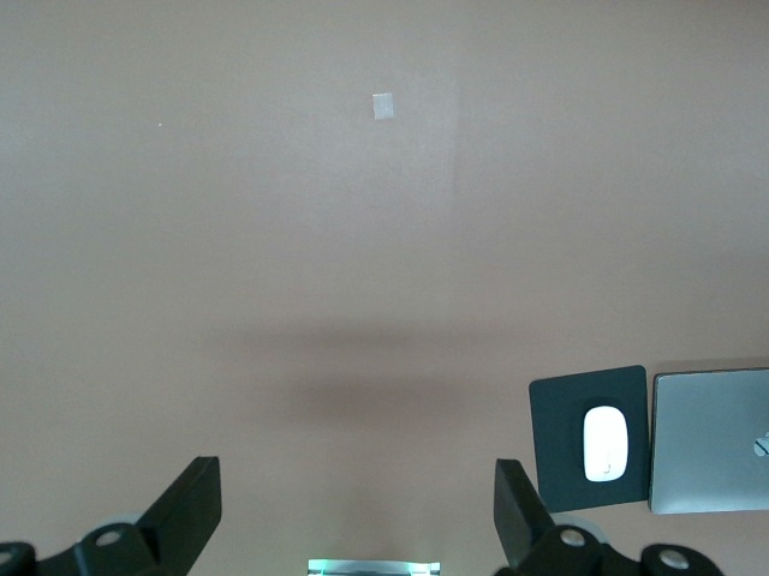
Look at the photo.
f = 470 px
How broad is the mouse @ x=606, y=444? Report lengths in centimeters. Roughly 6.1 cm.
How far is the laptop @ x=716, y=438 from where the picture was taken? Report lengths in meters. Maybe 0.645 m.
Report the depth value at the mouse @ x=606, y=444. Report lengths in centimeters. 63.5 cm.
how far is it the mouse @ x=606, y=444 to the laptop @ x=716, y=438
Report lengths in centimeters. The distance is about 16.1 cm.
